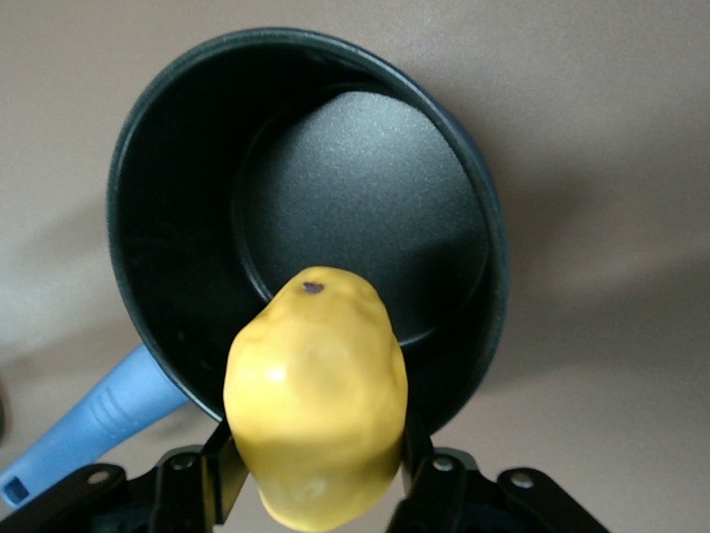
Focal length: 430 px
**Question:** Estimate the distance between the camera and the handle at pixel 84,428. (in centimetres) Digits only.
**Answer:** 24.7

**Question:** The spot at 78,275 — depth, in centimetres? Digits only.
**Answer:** 33.4

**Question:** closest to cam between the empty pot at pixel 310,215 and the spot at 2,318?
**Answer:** empty pot at pixel 310,215

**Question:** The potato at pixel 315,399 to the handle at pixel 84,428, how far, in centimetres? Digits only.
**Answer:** 20.6

